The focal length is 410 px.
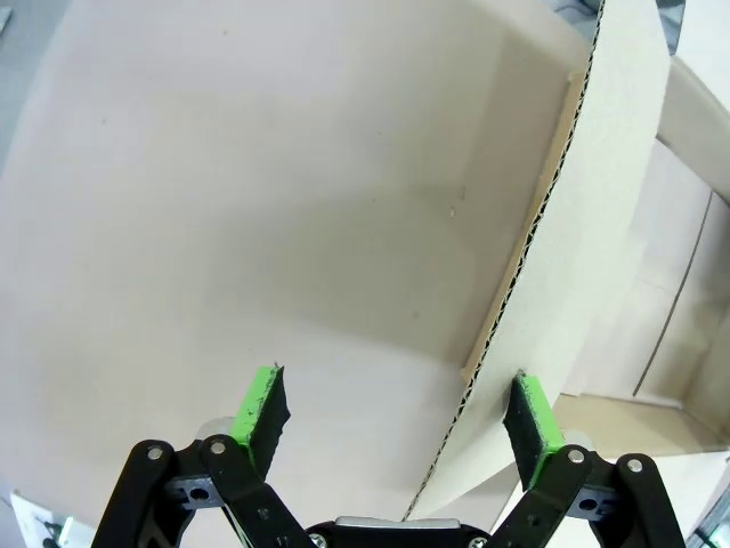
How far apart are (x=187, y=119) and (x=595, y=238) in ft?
0.791

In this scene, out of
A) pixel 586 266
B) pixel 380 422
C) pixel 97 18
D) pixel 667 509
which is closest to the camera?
pixel 667 509

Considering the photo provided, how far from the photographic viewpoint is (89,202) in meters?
0.236

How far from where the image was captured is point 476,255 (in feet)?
0.970

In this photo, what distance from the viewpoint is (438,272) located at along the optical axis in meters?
0.293

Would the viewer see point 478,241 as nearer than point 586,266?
No

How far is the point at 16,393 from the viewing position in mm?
253

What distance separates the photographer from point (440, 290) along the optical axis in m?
0.297

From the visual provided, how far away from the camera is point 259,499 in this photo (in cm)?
8.1

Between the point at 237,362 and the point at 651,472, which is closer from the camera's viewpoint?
the point at 651,472

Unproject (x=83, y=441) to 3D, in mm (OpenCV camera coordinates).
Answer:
(-237, 136, 273)

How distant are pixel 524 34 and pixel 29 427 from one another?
1.719 feet

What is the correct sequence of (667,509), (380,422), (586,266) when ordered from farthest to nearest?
(380,422)
(586,266)
(667,509)

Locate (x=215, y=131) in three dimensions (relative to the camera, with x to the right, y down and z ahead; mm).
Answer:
(-96, -95, 243)

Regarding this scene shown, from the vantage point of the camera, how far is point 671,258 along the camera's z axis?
0.332 metres

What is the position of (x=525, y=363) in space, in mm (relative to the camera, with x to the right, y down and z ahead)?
(57, 30, 139)

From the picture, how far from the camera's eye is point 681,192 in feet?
1.041

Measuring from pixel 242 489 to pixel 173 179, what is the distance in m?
0.219

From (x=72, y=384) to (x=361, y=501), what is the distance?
0.264 meters

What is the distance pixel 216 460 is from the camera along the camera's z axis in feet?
0.308

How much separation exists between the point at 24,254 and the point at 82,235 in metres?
0.058

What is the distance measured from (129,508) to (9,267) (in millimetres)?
275
